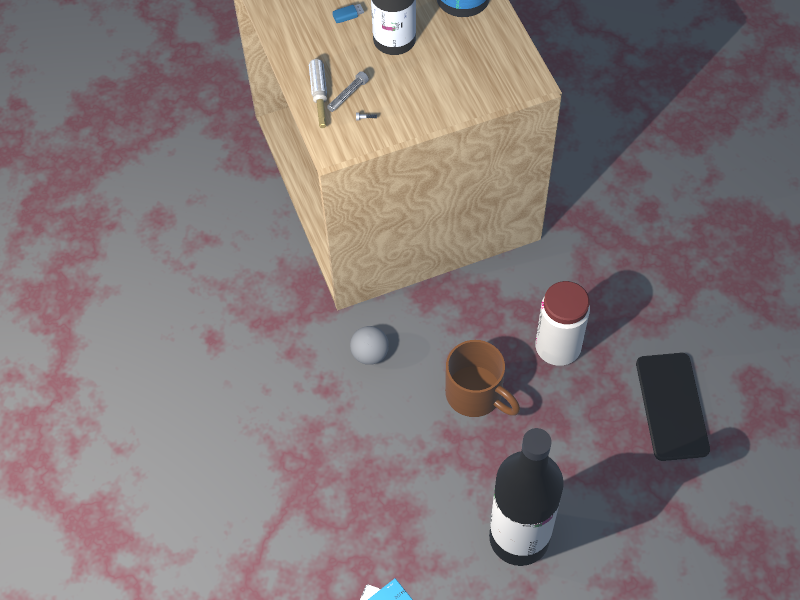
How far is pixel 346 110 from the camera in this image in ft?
5.081

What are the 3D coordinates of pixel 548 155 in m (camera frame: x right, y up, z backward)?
(0.190, 0.184, -1.653)

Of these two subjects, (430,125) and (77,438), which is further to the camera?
(77,438)

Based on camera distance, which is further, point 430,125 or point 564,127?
point 564,127

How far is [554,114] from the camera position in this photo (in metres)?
1.579

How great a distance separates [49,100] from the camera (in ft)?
6.471

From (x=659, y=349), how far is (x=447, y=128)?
45.1 cm

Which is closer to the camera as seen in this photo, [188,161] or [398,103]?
[398,103]

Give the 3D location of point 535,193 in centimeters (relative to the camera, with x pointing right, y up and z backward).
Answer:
(18.0, 14.1, -172.0)

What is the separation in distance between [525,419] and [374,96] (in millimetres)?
468

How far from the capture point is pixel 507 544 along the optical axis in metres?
1.548

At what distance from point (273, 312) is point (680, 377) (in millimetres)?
556

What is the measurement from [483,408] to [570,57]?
621 millimetres

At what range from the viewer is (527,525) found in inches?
57.97

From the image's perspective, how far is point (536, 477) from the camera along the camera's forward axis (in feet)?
4.609

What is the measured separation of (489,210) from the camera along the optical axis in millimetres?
1712

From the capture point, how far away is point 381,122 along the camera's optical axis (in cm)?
153.9
